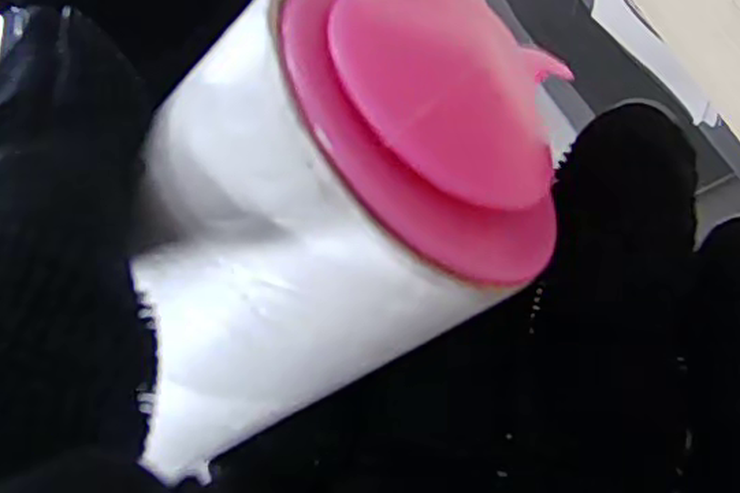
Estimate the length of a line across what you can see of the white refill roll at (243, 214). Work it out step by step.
True size ≈ 4.5 cm
Endpoints: (178, 89), (336, 390)
Size in the image = √((336 − 178)² + (390 − 89)²) = 340 px
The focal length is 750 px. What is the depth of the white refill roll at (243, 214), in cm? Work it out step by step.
Depth = focal length × true size / size in the image = 750 × 4.5 / 340 = 9.9 cm
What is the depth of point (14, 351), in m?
0.06
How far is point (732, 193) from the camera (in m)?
0.56
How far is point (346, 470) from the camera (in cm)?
11.0
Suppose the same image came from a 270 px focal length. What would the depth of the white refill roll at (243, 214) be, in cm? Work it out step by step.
Depth = focal length × true size / size in the image = 270 × 4.5 / 340 = 3.6 cm
